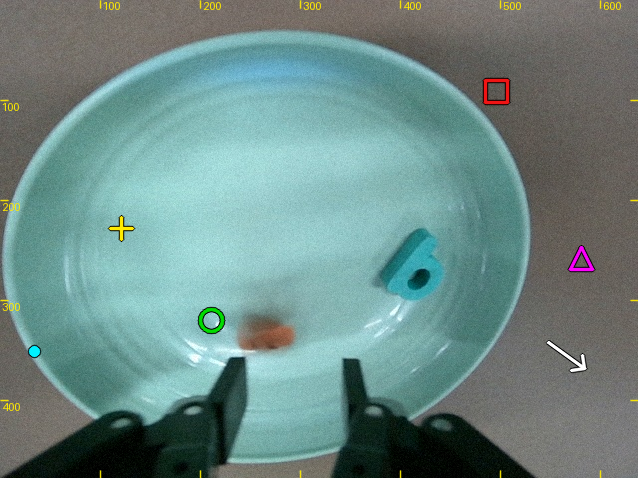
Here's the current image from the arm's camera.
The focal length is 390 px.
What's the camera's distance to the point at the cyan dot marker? The camera is 14.2 centimetres from the point at the cyan dot marker.
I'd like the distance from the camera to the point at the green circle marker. That's 17.5 centimetres.
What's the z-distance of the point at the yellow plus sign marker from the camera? The depth is 14.5 centimetres.
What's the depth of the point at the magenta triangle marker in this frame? Looks like 19.8 centimetres.
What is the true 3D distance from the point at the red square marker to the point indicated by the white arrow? Approximately 19.9 centimetres.
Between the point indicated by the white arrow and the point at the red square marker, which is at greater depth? The point indicated by the white arrow, I'd say.
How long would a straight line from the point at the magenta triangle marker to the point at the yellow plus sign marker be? ~21.8 centimetres
